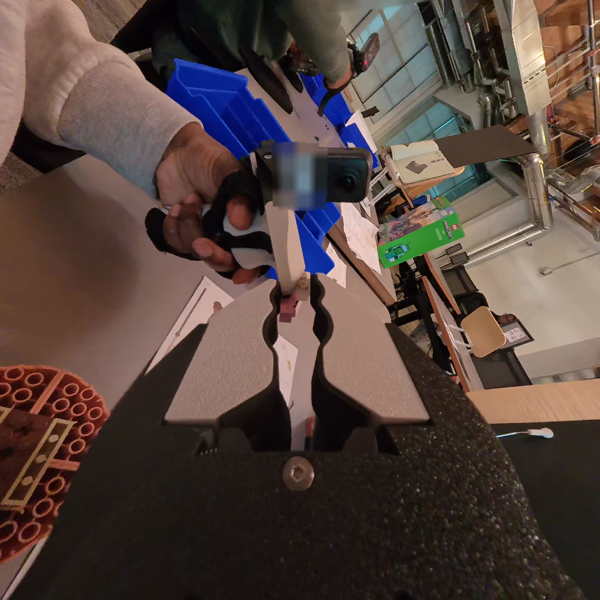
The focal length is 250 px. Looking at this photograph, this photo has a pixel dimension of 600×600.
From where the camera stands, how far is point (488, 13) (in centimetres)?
390.1

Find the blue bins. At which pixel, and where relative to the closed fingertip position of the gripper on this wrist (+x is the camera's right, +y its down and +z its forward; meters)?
[233,107], offset (-0.111, -0.317, 0.284)

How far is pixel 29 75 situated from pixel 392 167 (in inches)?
42.30

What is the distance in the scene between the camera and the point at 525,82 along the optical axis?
3.318m

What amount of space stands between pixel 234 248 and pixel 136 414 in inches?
5.20

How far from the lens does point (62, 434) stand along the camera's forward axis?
120mm

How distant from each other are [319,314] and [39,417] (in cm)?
13.8

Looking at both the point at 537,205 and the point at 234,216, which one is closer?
the point at 234,216

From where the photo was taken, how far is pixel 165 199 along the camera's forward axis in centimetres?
19.8

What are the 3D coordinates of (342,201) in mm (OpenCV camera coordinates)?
(41, -94, 240)

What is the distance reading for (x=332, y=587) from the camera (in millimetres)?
37

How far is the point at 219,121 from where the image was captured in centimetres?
27.0

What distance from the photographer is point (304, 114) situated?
0.913 metres

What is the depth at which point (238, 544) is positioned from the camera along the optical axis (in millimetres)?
41

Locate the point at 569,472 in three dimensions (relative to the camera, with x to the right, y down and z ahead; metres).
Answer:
(0.278, 0.178, 0.260)

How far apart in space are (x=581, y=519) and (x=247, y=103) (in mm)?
670

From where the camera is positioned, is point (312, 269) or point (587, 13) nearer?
point (312, 269)

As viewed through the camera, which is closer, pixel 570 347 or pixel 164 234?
pixel 164 234
